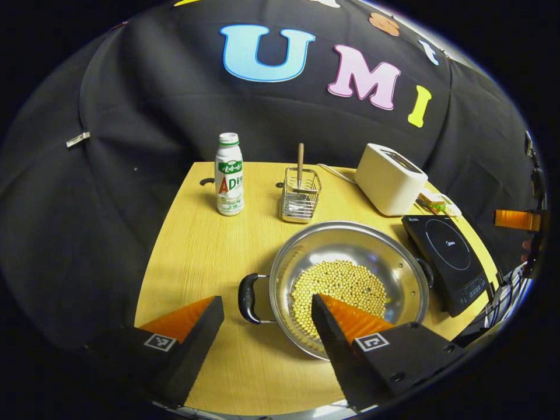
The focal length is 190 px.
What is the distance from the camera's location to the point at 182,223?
370 mm

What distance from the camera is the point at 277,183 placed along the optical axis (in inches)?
22.35

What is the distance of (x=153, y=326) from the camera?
7.1 cm

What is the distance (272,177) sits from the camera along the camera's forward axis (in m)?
0.593

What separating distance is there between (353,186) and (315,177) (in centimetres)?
26.6

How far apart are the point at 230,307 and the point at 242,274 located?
72mm

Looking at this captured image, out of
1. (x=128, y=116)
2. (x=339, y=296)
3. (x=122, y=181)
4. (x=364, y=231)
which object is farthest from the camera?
(x=122, y=181)

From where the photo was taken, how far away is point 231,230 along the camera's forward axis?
1.254ft

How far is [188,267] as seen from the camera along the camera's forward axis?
28.8cm

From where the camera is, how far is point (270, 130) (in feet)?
2.114

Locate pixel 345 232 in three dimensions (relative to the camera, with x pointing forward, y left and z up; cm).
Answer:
(32.5, -12.0, -4.6)

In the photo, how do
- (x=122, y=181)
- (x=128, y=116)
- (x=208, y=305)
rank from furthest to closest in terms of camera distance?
(x=122, y=181), (x=128, y=116), (x=208, y=305)

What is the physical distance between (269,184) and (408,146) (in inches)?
35.59

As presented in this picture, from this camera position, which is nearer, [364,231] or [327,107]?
[364,231]

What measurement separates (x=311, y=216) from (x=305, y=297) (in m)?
0.212

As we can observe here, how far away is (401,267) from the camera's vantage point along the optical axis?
28.4 cm

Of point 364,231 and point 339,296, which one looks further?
point 364,231

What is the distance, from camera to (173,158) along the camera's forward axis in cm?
59.9

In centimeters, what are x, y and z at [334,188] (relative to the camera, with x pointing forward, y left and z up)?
(59.1, -17.9, 7.9)

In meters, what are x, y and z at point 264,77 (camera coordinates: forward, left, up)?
(0.479, 0.041, 0.510)

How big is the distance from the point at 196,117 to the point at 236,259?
54.4cm

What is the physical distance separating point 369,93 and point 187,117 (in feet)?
2.408

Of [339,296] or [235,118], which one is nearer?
[339,296]
